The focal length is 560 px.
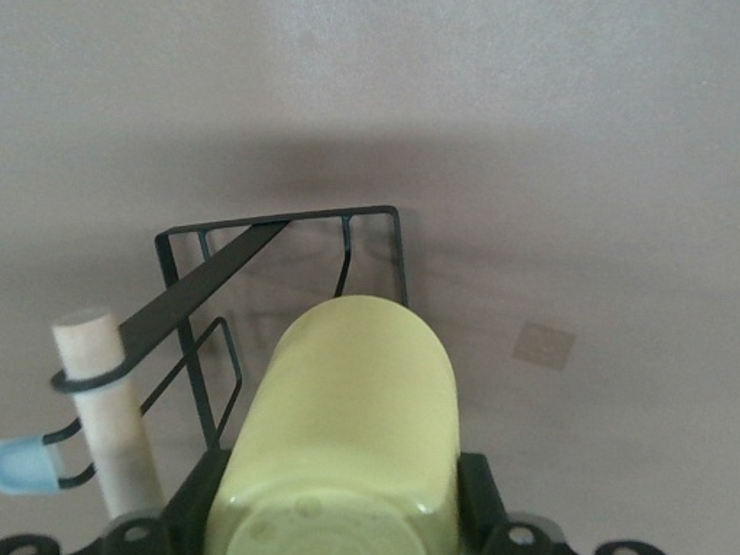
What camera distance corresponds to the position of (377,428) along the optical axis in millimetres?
129

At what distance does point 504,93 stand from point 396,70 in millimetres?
54

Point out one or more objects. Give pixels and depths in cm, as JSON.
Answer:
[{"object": "yellow cup", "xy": [339, 447], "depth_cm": 12.2}]

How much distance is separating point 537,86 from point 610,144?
0.046 meters

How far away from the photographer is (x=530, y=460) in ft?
1.087

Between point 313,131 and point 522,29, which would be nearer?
point 522,29

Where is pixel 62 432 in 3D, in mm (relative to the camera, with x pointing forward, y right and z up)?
(164, -89, -45)

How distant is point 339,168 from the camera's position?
290 millimetres

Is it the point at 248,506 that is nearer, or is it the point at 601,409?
the point at 248,506

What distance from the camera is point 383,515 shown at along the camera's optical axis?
11.9 cm

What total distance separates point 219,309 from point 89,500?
6.90 inches

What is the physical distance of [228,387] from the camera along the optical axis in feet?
1.111

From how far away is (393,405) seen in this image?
0.139 m

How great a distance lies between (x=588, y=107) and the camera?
0.267 m

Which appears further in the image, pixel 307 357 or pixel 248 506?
pixel 307 357

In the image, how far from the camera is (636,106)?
0.865ft

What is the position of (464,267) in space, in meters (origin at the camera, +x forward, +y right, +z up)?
(0.299, 0.050, 0.005)

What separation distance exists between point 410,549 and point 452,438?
3.4 centimetres
